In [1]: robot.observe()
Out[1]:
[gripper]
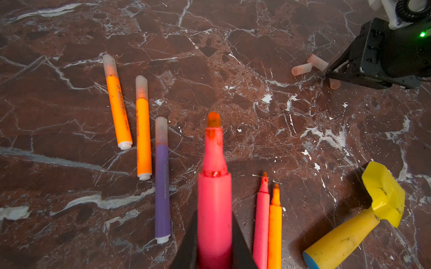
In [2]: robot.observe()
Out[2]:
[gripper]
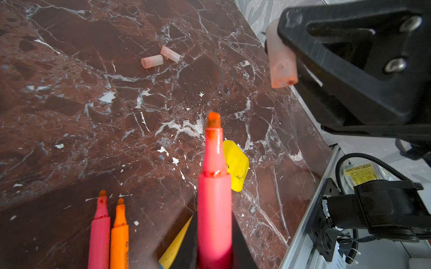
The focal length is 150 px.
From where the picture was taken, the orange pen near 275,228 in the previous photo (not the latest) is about 0.177 metres away.
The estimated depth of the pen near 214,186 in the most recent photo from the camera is 0.062 metres.
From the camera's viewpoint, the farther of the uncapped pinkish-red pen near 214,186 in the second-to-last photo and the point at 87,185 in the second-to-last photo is the point at 87,185 in the second-to-last photo.
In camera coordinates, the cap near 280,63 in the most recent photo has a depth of 0.091 metres.
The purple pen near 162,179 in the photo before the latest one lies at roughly 0.171 metres from the camera.
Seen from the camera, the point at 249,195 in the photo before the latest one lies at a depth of 0.196 metres.
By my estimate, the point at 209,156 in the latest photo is 0.065 metres from the camera.
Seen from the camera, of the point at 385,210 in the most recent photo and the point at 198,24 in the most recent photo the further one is the point at 198,24 in the most recent photo.
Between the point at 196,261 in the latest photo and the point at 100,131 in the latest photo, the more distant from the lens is the point at 100,131 in the latest photo.
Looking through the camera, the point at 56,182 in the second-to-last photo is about 0.165 metres away.
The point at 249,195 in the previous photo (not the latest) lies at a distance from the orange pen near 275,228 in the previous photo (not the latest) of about 0.043 metres.
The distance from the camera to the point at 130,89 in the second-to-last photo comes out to 0.217 metres.
